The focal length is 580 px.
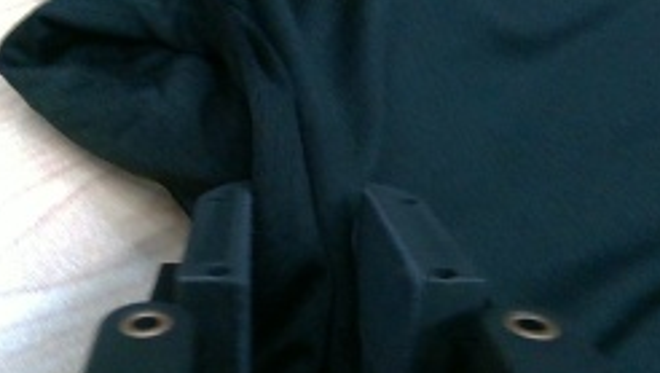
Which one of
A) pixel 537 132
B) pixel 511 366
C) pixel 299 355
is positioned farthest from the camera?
pixel 537 132

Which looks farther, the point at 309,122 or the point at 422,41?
the point at 422,41

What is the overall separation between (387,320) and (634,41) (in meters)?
0.14

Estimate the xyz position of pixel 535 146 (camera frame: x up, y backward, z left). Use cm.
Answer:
(1.0, -15.4, -5.1)

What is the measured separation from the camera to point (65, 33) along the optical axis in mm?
123

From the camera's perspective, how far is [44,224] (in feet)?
0.38

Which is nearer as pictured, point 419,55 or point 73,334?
point 73,334

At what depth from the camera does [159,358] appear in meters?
0.06

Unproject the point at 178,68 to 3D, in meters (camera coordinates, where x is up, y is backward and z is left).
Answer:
(0.026, -0.129, 0.034)

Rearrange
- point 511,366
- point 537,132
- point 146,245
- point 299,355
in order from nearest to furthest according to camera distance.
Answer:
point 511,366 → point 299,355 → point 146,245 → point 537,132

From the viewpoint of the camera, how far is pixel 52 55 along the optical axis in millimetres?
123

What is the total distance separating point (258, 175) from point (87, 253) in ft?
0.13

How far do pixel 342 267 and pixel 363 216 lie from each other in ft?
0.04

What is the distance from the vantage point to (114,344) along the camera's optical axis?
0.208ft

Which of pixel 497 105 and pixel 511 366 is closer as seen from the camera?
pixel 511 366

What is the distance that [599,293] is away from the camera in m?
0.13

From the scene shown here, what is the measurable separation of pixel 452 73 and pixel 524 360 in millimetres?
105

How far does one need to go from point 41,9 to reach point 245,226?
7.3cm

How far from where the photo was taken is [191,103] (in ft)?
0.41

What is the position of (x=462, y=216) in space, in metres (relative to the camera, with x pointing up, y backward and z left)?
(-0.007, -0.134, -0.029)

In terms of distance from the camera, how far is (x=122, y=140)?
0.371 feet

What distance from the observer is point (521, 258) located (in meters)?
0.13

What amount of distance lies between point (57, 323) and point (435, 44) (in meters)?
0.12
